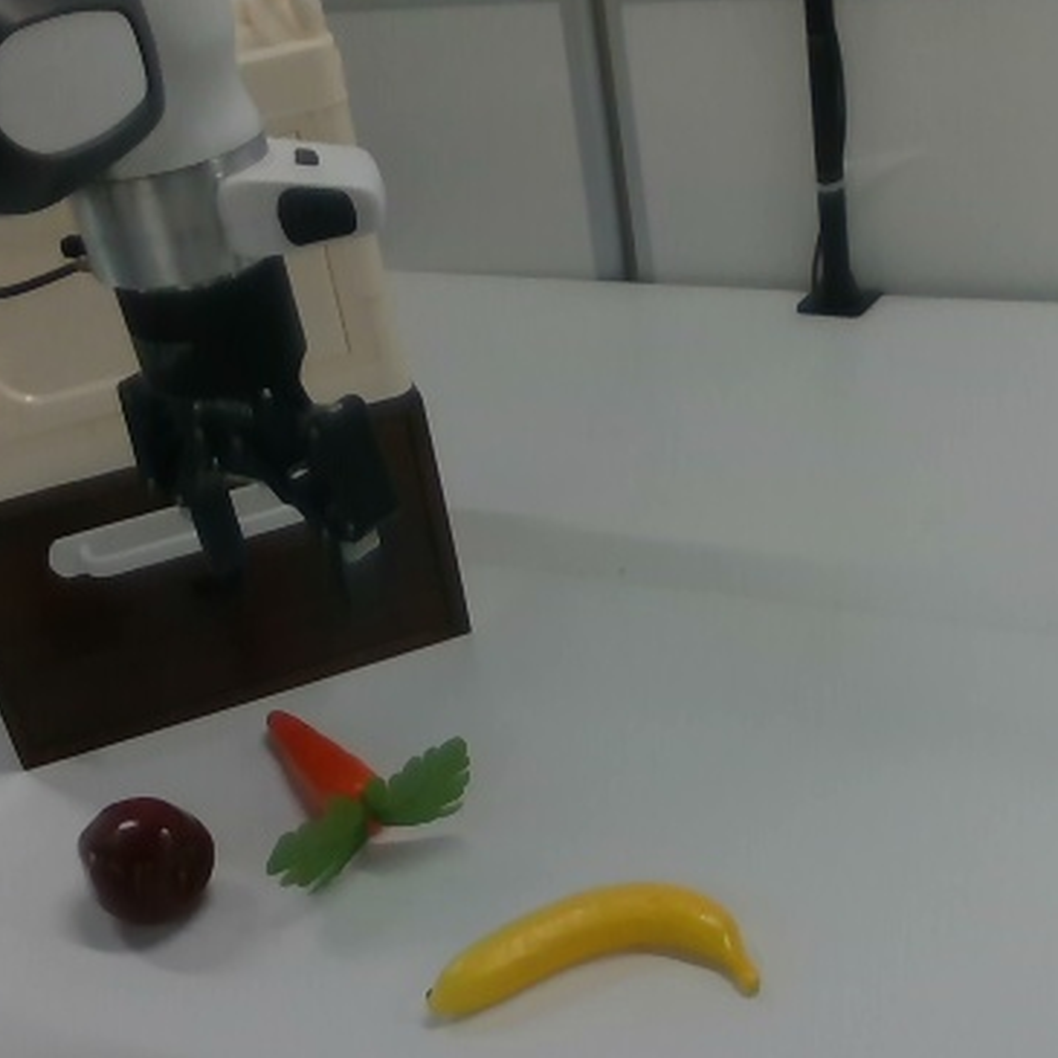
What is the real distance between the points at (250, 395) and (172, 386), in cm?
3.4
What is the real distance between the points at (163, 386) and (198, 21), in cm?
15.9
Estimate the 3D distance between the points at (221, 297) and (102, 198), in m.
0.063
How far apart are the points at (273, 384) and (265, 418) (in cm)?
1.9
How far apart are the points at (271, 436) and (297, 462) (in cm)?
2.2
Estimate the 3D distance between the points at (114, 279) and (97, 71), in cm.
11.4
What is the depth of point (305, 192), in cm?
74.0
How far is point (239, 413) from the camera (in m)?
0.803
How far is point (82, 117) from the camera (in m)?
0.651
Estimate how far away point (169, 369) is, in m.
0.772
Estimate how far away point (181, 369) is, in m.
0.769
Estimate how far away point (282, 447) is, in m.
0.799
